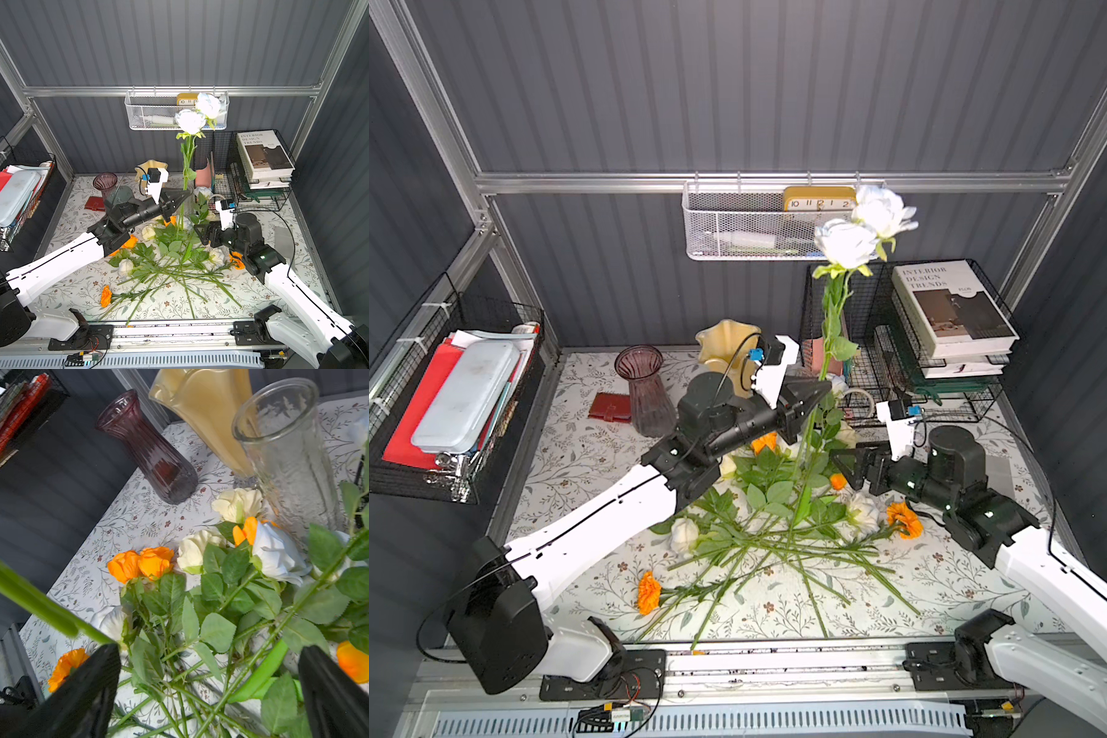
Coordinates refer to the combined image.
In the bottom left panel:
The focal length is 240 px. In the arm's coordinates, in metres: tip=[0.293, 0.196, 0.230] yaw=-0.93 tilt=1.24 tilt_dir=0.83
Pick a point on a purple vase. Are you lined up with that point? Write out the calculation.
Purple vase: at (149, 449)
Going straight down, the gripper lands at: (317, 713)
Error right in the picture ≈ -0.175 m
Error up in the picture ≈ 0.369 m
Picture right, in the arm's axes = (cos(yaw), sin(yaw)) = (cos(-0.93), sin(-0.93)) = (0.598, -0.802)
Picture up, in the arm's axes = (-sin(yaw), cos(yaw)) = (0.802, 0.598)
Move = error right × picture right + error up × picture up = -0.175 × (0.598, -0.802) + 0.369 × (0.802, 0.598) = (0.191, 0.361) m
Goal = tip + move = (0.293, 0.196) + (0.191, 0.361) = (0.484, 0.557) m
Distance to move = √(0.191² + 0.361²) = 0.408 m
Lined up (within 0.02 m)? 0.408 ≥ 0.02, so no
